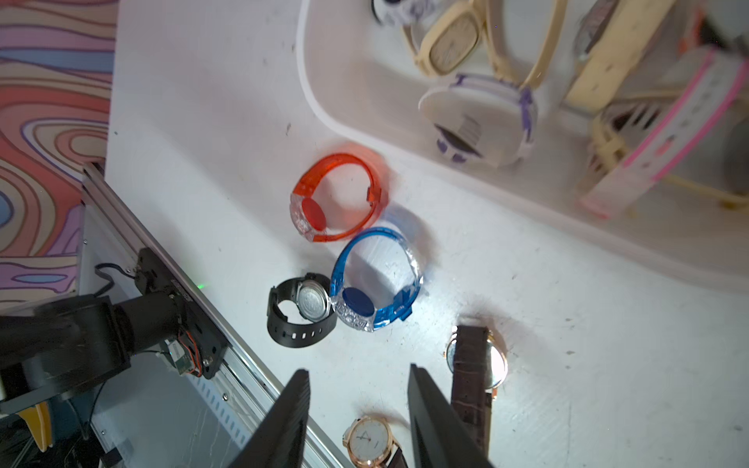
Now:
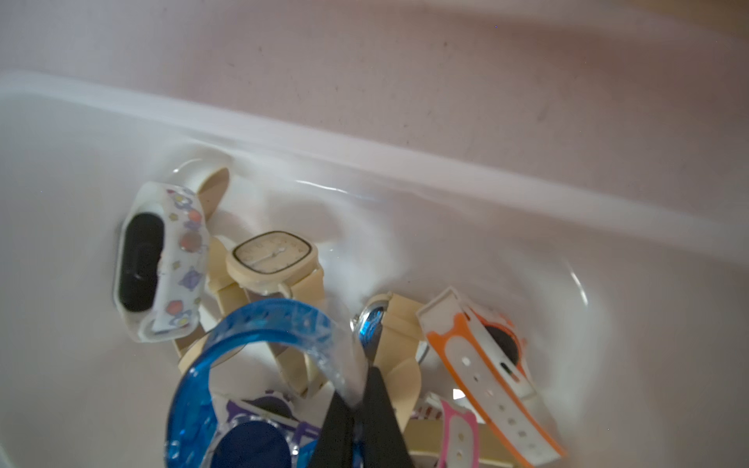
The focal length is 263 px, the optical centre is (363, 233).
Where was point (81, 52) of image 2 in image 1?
out of view
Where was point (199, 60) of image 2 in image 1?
out of view
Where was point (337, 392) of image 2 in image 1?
moved
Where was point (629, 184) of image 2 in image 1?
out of view
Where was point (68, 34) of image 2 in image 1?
out of view
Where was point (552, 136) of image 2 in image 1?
out of view
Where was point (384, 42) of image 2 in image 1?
out of view
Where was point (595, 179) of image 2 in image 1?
out of view
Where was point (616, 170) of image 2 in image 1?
out of view
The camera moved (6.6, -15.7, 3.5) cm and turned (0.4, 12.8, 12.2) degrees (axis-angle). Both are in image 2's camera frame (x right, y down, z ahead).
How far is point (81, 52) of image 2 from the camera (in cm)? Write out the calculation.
Match in image 1: out of view, so can't triangulate
Depth by eye ~ 13.3 cm
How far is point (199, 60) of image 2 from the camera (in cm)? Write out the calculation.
Match in image 1: out of view, so can't triangulate
Depth by eye ~ 12.1 cm
